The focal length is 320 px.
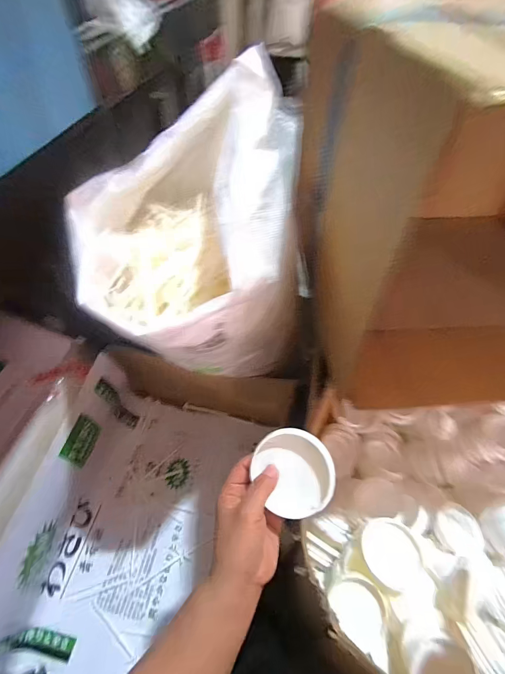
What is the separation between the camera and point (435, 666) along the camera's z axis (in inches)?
14.28

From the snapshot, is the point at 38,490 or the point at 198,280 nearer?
the point at 198,280

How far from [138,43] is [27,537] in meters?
0.915

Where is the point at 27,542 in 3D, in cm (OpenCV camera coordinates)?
(-37.7, 34.5, 54.3)

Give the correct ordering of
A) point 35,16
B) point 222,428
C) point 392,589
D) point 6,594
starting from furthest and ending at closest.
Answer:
point 222,428, point 6,594, point 392,589, point 35,16

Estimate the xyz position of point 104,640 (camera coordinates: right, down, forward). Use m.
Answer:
(-0.274, 0.563, 0.601)

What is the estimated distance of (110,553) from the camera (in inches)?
26.94

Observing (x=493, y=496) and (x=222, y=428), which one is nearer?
(x=493, y=496)

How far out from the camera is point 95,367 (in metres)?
0.680

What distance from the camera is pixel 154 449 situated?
31.30 inches

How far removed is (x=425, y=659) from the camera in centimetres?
36.6

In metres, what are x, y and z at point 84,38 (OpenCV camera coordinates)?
(-0.281, -0.498, 0.541)

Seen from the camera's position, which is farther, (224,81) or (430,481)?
(430,481)

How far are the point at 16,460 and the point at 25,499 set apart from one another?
0.216 ft

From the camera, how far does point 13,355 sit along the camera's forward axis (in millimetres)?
585

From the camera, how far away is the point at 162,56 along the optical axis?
26.70 inches

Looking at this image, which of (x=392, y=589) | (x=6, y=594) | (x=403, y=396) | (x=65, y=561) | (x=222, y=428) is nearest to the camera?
(x=392, y=589)

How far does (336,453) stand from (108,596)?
53.2 cm

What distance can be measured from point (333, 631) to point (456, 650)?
0.511ft

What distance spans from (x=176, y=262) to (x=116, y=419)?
48.4 centimetres

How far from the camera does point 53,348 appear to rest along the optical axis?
63.0 cm

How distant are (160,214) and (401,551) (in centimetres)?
59.9

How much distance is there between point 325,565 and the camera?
0.473 meters
